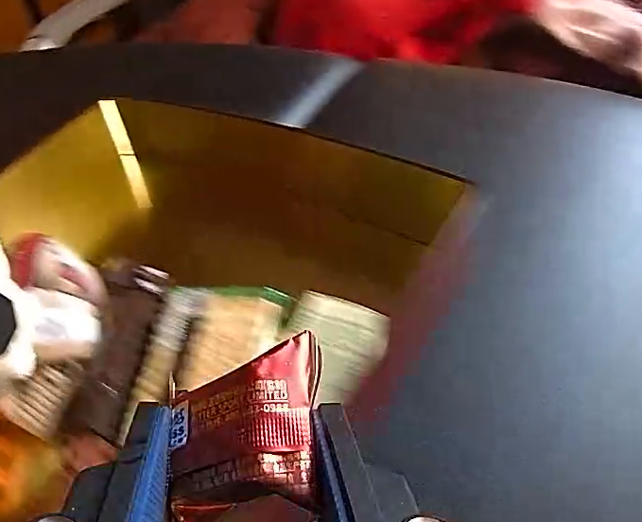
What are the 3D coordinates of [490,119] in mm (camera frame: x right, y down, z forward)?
(126, -102, 407)

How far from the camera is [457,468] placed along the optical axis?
0.23m

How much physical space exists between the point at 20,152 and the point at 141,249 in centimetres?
23.7

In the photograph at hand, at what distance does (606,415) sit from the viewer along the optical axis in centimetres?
23.2

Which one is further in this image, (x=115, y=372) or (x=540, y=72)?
(x=540, y=72)

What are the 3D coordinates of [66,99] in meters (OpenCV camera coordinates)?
(-0.262, -0.171, 0.550)

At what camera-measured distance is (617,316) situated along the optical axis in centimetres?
26.9

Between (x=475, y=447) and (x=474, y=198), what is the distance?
0.11 m

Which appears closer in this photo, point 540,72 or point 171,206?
point 171,206

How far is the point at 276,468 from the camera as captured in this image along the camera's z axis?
0.335 feet

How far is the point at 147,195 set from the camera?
383mm

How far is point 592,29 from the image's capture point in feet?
1.71

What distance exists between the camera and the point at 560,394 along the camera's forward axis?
0.800 feet

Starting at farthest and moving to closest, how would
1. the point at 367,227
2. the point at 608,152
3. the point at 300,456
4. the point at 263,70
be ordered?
the point at 263,70 → the point at 608,152 → the point at 367,227 → the point at 300,456

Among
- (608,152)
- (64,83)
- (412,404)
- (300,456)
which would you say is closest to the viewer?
(300,456)

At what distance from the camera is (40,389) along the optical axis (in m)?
0.21

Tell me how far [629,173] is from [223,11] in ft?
2.10

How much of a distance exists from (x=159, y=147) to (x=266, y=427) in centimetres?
32.4

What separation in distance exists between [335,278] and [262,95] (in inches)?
9.23

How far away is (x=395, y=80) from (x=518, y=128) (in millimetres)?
118

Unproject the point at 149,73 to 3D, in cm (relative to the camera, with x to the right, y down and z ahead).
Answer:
(-17.1, -19.4, 55.6)

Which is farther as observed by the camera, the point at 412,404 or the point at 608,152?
the point at 608,152

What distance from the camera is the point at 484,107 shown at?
1.382 feet
